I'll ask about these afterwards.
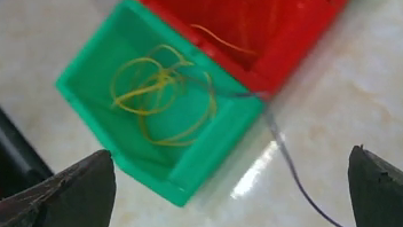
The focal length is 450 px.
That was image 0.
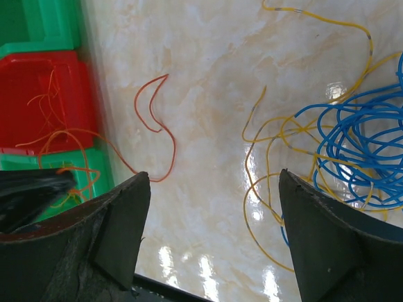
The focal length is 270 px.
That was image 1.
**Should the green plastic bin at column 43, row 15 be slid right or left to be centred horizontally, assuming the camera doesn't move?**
right

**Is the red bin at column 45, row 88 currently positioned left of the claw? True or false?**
true

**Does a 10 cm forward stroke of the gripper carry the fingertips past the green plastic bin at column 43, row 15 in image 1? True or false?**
false

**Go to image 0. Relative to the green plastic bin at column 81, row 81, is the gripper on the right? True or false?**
true

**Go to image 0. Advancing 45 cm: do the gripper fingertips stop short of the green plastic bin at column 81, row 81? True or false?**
false

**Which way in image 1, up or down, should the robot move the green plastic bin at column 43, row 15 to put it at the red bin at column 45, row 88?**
down

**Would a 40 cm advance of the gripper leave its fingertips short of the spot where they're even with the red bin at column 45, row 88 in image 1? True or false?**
false

